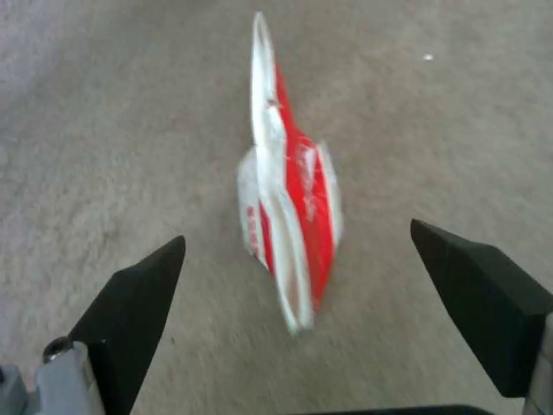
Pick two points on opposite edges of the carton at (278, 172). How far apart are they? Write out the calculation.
Physical size ≈ 8.2 cm
Edge pixels: (237, 177), (333, 167)
Size in the image = √((333 − 237)² + (177 − 167)²) = 97 px
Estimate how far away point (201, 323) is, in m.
0.21
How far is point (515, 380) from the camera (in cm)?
7.9
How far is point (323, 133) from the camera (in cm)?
26.1
